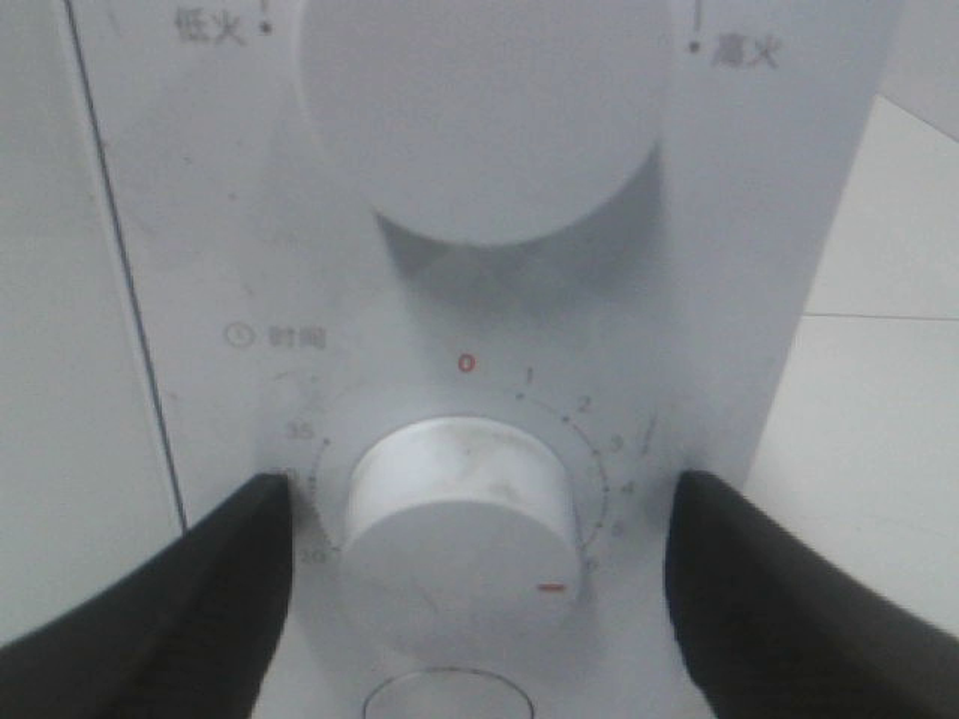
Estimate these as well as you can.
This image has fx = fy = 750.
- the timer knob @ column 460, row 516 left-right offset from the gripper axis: 3 millimetres to the left
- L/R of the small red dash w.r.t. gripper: Right
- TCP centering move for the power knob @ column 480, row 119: 1 millimetre to the left; 65 millimetres up
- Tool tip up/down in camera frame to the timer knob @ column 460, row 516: Up
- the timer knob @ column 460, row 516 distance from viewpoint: 105 millimetres
